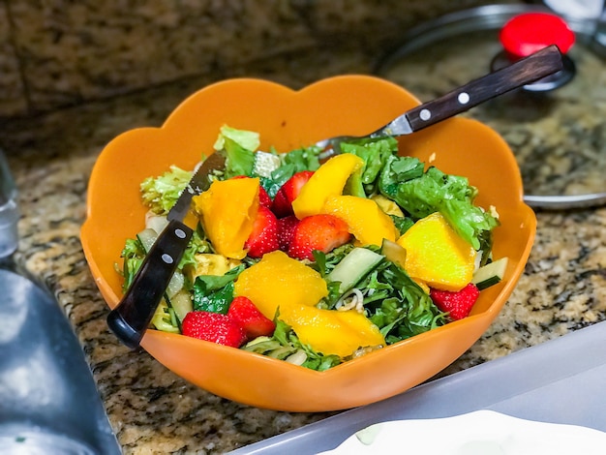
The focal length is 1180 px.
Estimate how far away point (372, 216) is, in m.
0.710
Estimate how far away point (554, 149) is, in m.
0.861
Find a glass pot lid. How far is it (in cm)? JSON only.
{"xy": [523, 113], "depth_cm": 88.5}
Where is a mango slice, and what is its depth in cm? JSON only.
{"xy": [331, 329], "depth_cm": 65.3}
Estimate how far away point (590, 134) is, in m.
0.867
